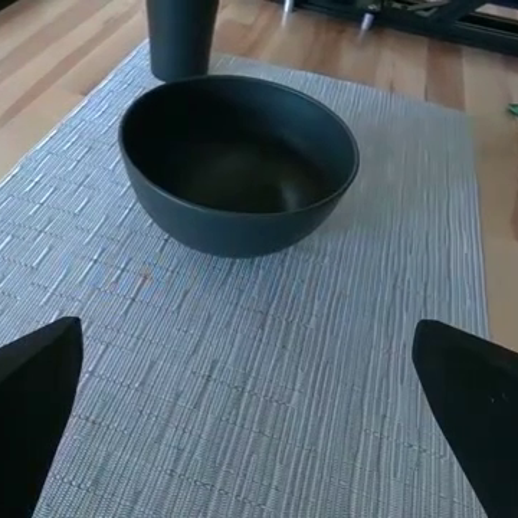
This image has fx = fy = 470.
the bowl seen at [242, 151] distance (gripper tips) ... 276 millimeters.
